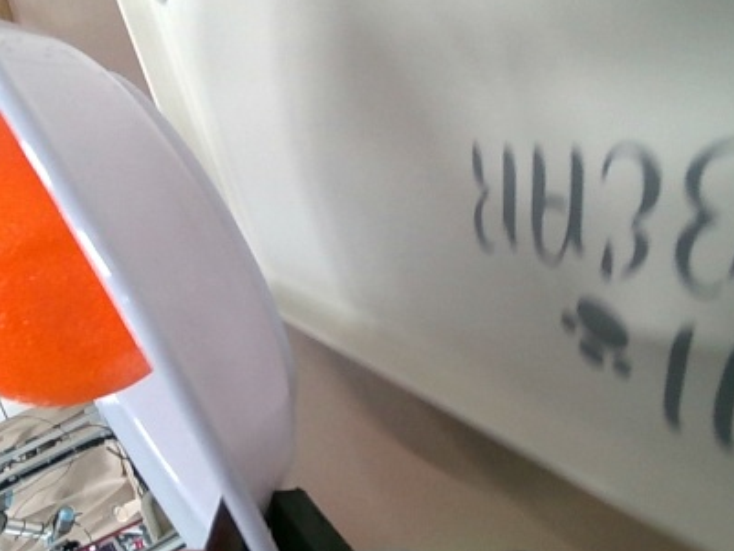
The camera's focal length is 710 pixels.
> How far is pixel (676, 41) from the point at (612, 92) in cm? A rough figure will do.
Roughly 2 cm.
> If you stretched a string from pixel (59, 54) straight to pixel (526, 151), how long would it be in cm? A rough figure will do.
approx 10 cm
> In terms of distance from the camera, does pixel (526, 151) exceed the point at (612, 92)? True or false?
True.
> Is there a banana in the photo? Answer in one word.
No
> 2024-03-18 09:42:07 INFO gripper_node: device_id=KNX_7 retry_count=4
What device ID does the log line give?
KNX_7
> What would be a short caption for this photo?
Wrist camera view beside an upside-down printed surface
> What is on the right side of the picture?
It is a pale, off-white surface with dark upside-down lettering and a paw print on it.
